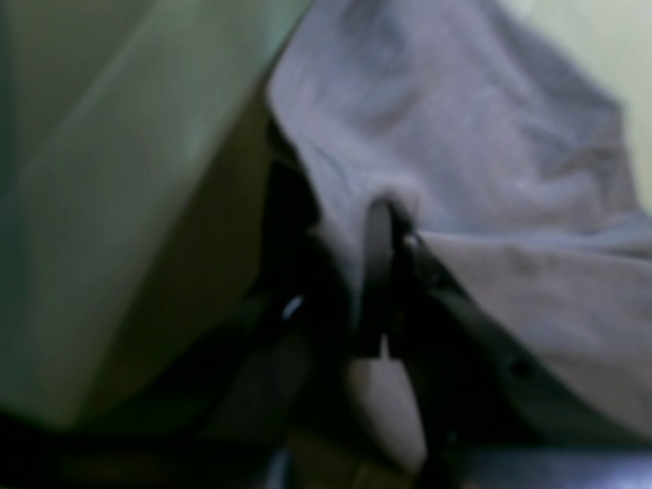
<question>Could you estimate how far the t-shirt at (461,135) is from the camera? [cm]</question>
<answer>That's 27.6 centimeters.</answer>
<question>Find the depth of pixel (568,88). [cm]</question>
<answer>Depth: 32.2 centimeters.</answer>
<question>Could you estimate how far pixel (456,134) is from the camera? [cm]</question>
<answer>Its depth is about 27.5 centimeters.</answer>
